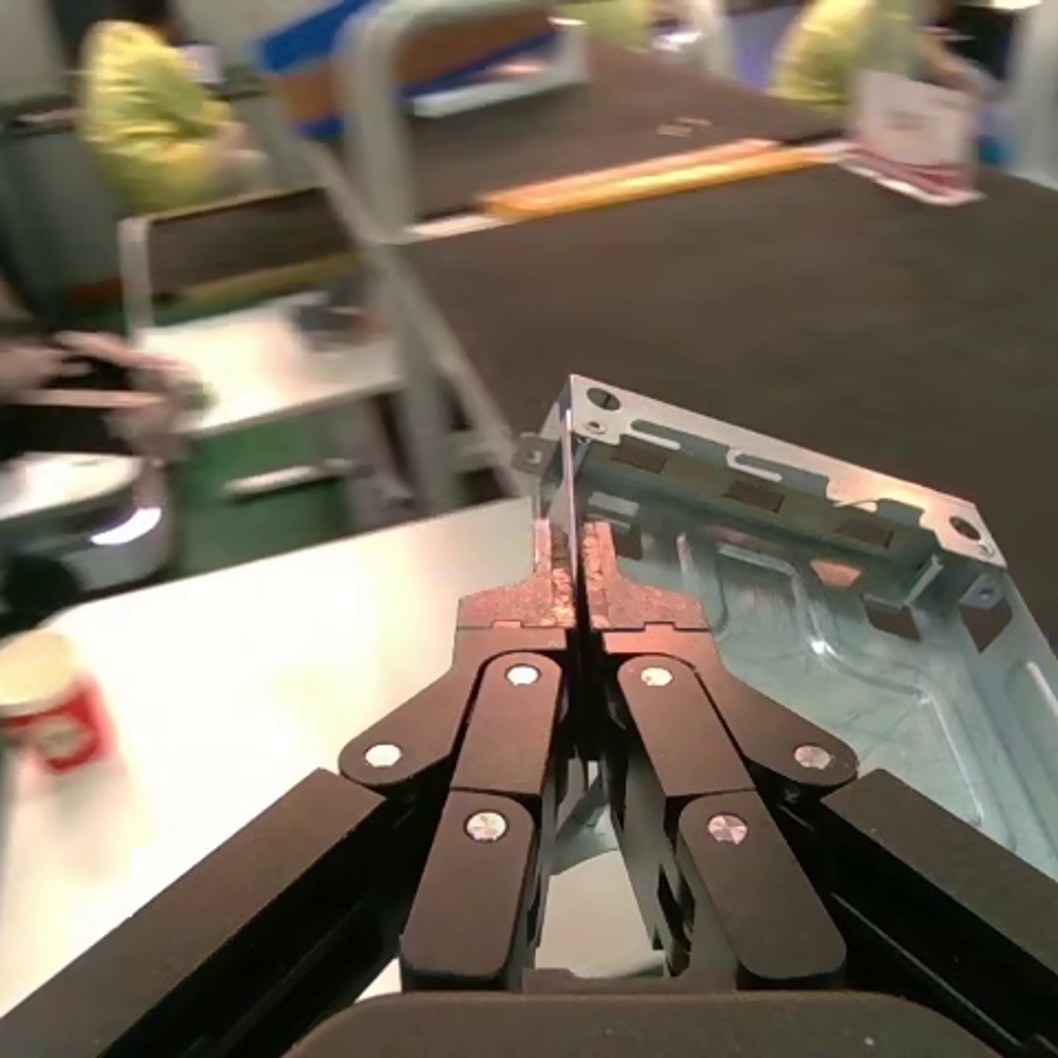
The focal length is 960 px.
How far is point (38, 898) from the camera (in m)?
0.713
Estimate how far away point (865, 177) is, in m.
1.118
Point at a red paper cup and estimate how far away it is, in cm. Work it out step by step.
Location: (25, 682)
Opposite edges: (7, 739), (80, 666)
Span in pixels = sqrt((80 - 7)**2 + (739 - 666)**2) = 103 px
True span ~ 8.2 cm
Distance from the camera = focal length * true span / span in pixels = 960 * 8.2 / 103 = 76.4 cm
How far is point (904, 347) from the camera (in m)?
0.778
